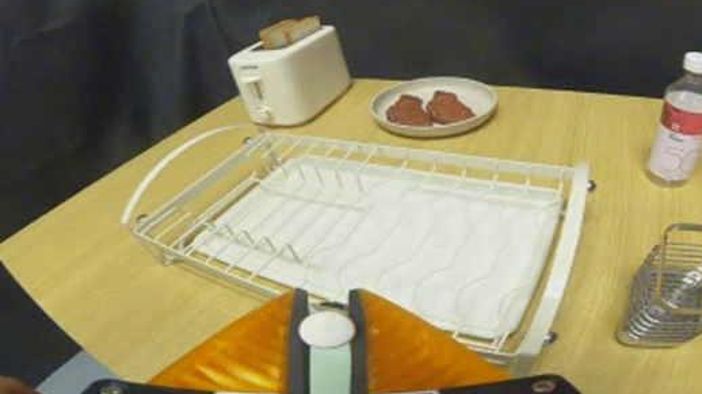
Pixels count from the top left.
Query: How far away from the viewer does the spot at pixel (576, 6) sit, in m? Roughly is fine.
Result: 0.54
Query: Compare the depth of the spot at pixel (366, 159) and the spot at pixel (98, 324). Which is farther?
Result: spot at pixel (366, 159)
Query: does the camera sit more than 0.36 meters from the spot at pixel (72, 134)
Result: Yes.
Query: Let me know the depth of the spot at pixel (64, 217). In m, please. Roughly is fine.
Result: 0.58
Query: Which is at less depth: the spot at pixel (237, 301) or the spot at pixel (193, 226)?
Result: spot at pixel (237, 301)
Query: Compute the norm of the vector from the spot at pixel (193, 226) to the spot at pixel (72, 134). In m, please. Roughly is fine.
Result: 0.69
